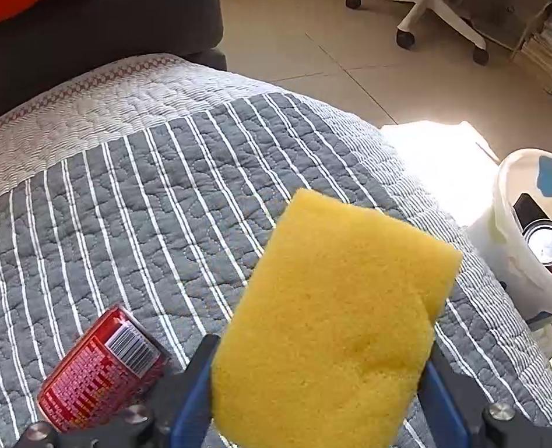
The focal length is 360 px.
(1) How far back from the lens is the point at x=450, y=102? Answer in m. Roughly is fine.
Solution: 1.01 m
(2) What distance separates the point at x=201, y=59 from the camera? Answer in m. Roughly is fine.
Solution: 0.47 m
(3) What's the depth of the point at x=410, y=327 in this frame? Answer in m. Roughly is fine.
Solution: 0.09 m
